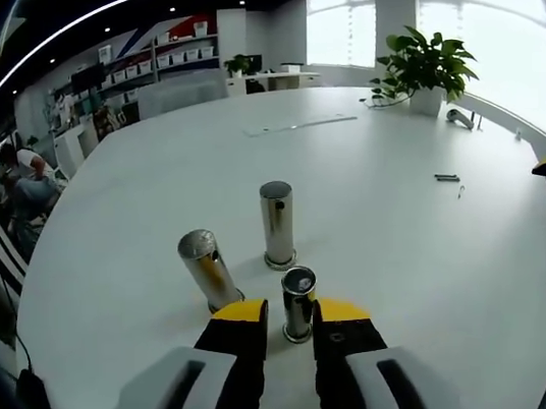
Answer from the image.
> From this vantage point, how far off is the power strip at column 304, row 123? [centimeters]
Approximately 44.8 centimeters.
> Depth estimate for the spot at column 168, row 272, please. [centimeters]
Approximately 15.7 centimeters.
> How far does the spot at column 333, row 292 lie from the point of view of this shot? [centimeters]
Approximately 13.6 centimeters.
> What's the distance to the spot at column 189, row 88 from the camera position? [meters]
Approximately 0.824 meters.
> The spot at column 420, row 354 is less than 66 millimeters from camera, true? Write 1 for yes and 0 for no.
0
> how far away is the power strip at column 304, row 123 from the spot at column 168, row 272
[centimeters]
Approximately 40.4 centimeters.
